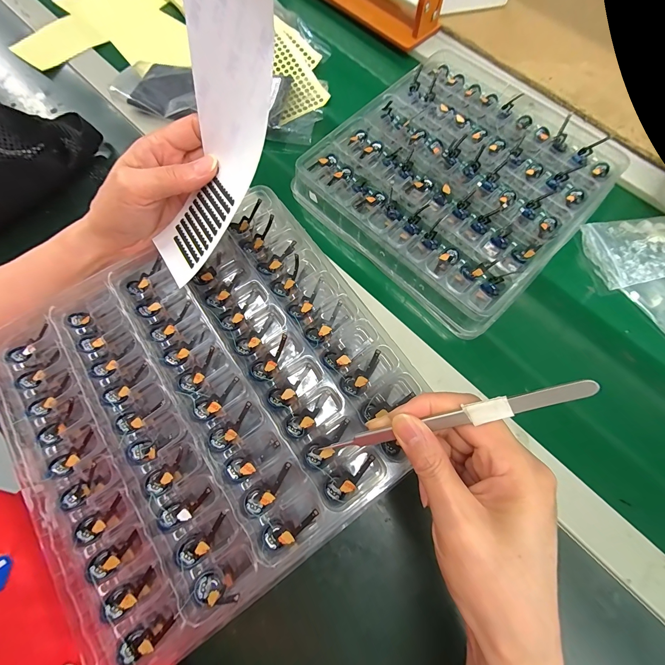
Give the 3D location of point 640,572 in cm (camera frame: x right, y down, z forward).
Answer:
(24.2, 18.8, 24.0)

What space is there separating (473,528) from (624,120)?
0.49 meters

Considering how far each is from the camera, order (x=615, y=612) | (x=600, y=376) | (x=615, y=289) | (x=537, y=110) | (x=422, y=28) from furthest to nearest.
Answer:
(x=600, y=376), (x=422, y=28), (x=537, y=110), (x=615, y=289), (x=615, y=612)

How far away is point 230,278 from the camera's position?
0.25 metres

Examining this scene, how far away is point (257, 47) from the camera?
157 millimetres

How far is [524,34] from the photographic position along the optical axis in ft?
1.38

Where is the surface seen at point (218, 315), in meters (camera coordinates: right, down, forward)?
(-0.091, -0.014, 0.244)

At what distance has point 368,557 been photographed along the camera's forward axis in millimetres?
251

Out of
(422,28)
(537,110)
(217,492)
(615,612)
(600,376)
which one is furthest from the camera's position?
(600,376)

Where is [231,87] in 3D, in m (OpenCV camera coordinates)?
(-0.060, -0.146, 0.183)

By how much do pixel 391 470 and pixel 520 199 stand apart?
0.990ft

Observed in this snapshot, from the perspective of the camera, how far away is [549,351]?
65.9 cm

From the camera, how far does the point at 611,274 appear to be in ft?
1.02

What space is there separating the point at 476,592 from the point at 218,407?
0.593 feet

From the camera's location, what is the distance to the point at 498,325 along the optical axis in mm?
702

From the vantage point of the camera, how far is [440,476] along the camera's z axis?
0.16 metres

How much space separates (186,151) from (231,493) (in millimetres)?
244

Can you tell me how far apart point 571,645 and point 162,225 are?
0.46m

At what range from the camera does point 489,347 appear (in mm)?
725

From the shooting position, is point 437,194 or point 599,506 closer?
point 599,506

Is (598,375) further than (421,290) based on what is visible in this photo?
Yes

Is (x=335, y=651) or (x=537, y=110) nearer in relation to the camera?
(x=335, y=651)

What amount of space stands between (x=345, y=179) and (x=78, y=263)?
0.854 ft
